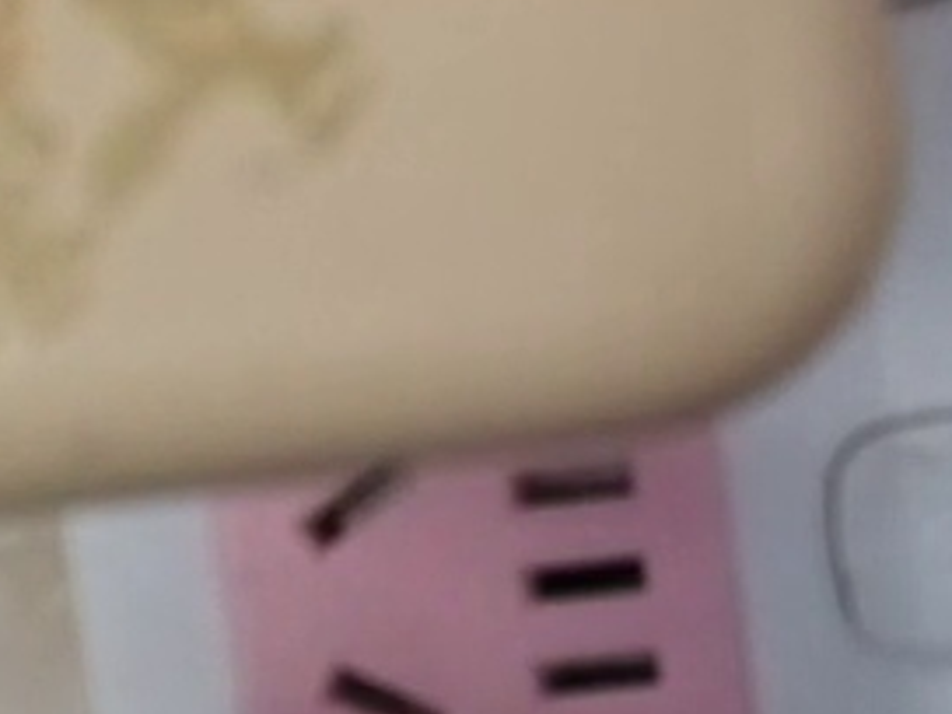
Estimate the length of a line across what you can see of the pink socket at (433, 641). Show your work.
True span ≈ 3.2 cm
Endpoints: (239, 665), (735, 604)
Apparent span = √((735 - 239)² + (665 - 604)²) = 500 px
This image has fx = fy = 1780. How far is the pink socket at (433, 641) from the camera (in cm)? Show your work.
Depth = focal length · true span / apparent span = 1780 · 3.2 / 500 = 11.4 cm
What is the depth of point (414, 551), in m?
0.11
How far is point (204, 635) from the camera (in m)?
0.11
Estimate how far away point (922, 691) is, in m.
0.11
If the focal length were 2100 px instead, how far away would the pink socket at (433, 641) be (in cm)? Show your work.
Depth = focal length · true span / apparent span = 2100 · 3.2 / 500 = 13.4 cm
